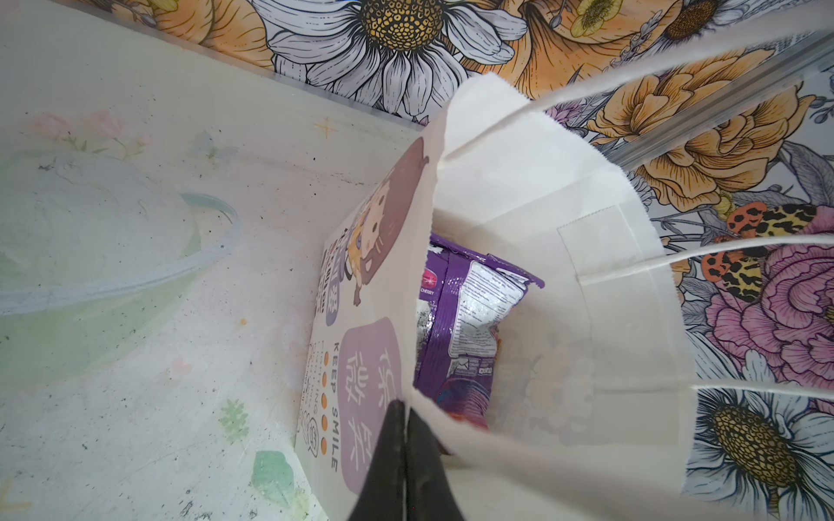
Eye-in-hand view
So if I just push forward from here, do I pass within 2.4 cm of the purple snack packet @ (469, 316)? (yes/no) -> No.
Relative to where the hand is now, is the bag @ (587, 316) left or right? -> I'm going with right.
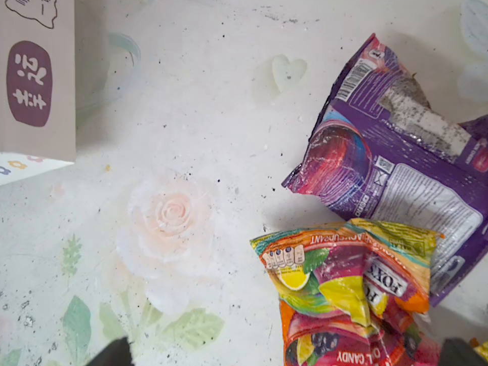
Relative to where the hand is now, is the purple packet @ (403, 158) left or right? -> I'm going with right.
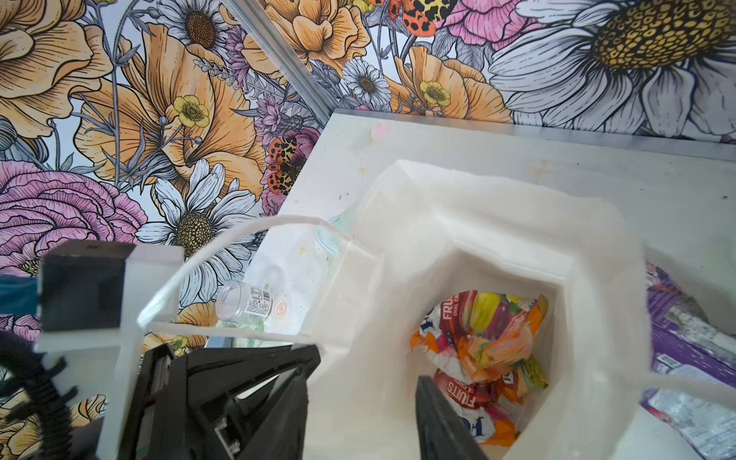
Relative to where the hand is now, is the crumpled orange packet @ (486, 338) left or right? -> I'm going with right.
